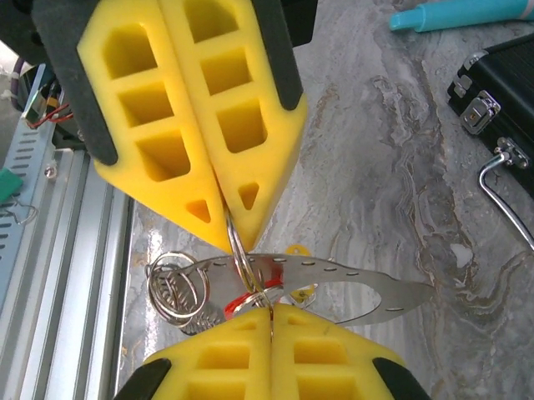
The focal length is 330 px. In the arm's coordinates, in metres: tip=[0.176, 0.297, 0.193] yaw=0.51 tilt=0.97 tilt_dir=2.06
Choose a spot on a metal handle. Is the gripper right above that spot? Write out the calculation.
Metal handle: pixel (503, 157)
Going straight down, the gripper lands at: (266, 363)
Error right in the image ~ 0.220 m
Error up in the image ~ 0.164 m
Image right, in the arm's axes = (cos(yaw), sin(yaw)) = (cos(0.51), sin(0.51)) = (0.873, 0.488)
Image up, in the arm's axes = (-sin(yaw), cos(yaw)) = (-0.488, 0.873)
Move = error right * image right + error up * image up = 0.220 * (0.873, 0.488) + 0.164 * (-0.488, 0.873) = (0.112, 0.251) m
New position = tip + move = (0.176, 0.297) + (0.112, 0.251) = (0.288, 0.548) m
Distance to move = sqrt(0.112**2 + 0.251**2) = 0.275 m
Lined up (within 0.02 m)? 0.275 >= 0.02, so no
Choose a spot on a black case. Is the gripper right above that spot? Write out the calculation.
Black case: pixel (492, 89)
Going straight down, the gripper lands at: (266, 363)
Error right in the image ~ 0.213 m
Error up in the image ~ 0.221 m
Image right, in the arm's axes = (cos(yaw), sin(yaw)) = (cos(0.51), sin(0.51)) = (0.873, 0.488)
Image up, in the arm's axes = (-sin(yaw), cos(yaw)) = (-0.488, 0.873)
Move = error right * image right + error up * image up = 0.213 * (0.873, 0.488) + 0.221 * (-0.488, 0.873) = (0.078, 0.297) m
New position = tip + move = (0.176, 0.297) + (0.078, 0.297) = (0.254, 0.594) m
Distance to move = sqrt(0.078**2 + 0.297**2) = 0.307 m
Lined up (within 0.02 m)? 0.307 >= 0.02, so no
